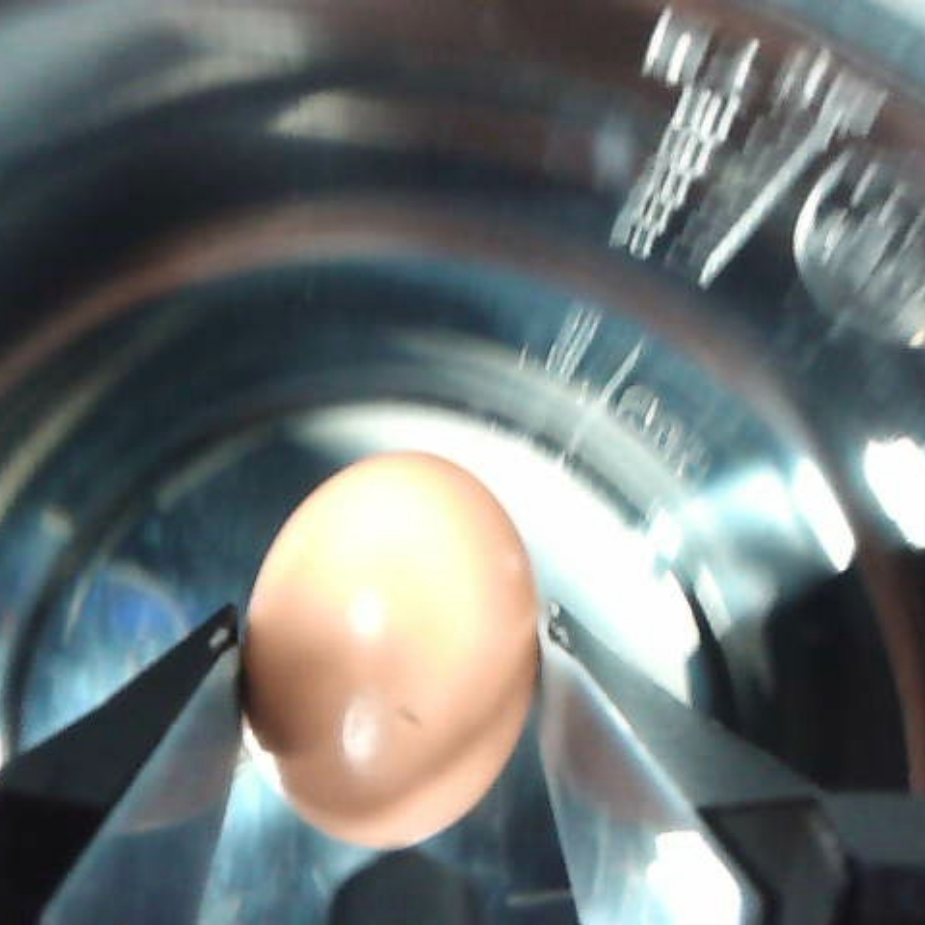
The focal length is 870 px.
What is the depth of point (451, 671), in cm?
11.2
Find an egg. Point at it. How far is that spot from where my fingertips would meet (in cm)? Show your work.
Where the fingertips would meet: pixel (390, 627), depth ≈ 13.4 cm
Egg: pixel (390, 644), depth ≈ 11.1 cm
Ahead = object depth − fingertip depth = 11.1 − 13.4 = -2.3 cm
Right of the fingertips ≈ 0.0 cm
Down from the fingertips ≈ -0.2 cm
Total distance = √(ahead² + right² + down²) = √((-2.3)² + 0.0² + (-0.2)²) = 2.3 cm
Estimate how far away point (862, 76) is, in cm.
11.4
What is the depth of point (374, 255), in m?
0.176
